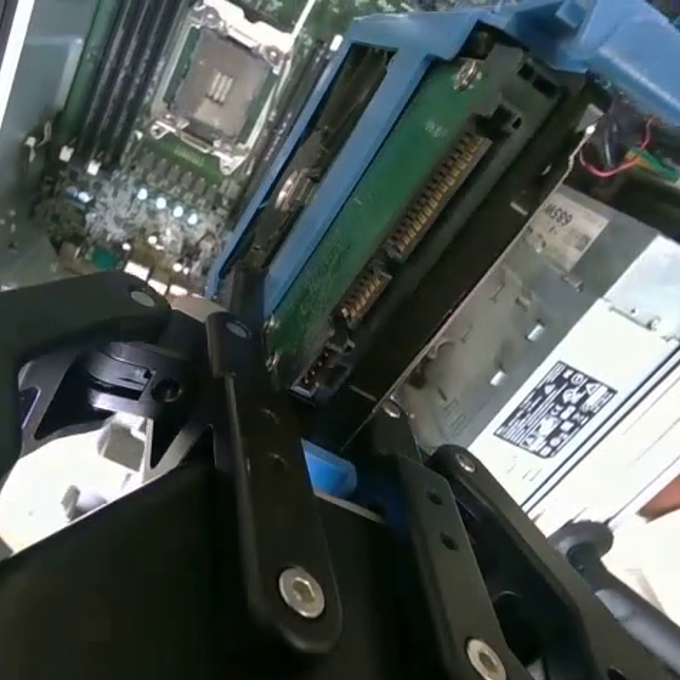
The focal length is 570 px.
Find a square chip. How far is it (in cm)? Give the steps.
Position in the image: (218, 92)
Endpoints: (198, 132), (238, 46)
Span in the image = sqrt((238 - 198)^2 + (132 - 46)^2) = 95 px
True span ≈ 6.4 cm
Distance = focal length * true span / span in the image = 570 * 6.4 / 95 = 38.4 cm
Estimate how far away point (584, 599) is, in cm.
9.0
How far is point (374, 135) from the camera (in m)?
0.124
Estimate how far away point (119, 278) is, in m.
0.110
